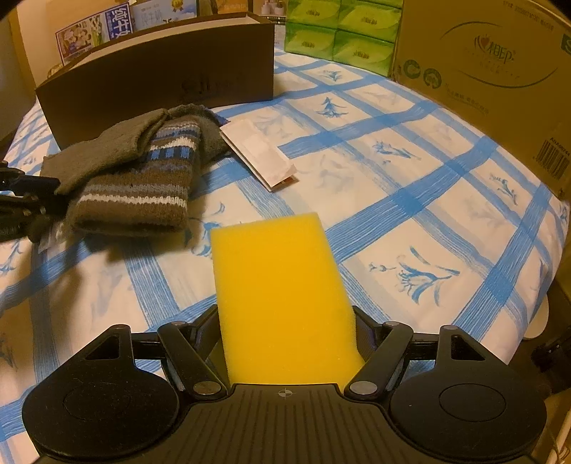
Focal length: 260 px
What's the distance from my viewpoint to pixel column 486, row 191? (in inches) Approximately 9.5 inches.
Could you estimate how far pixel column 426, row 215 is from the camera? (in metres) About 0.214 metres from the camera.
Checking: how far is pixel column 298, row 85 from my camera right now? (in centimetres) I'd say 37.2 centimetres.
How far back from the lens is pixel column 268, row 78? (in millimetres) The depth is 307 millimetres.
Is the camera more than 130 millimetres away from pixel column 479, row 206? Yes.
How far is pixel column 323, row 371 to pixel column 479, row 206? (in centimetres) Somewhere around 24.2 centimetres.
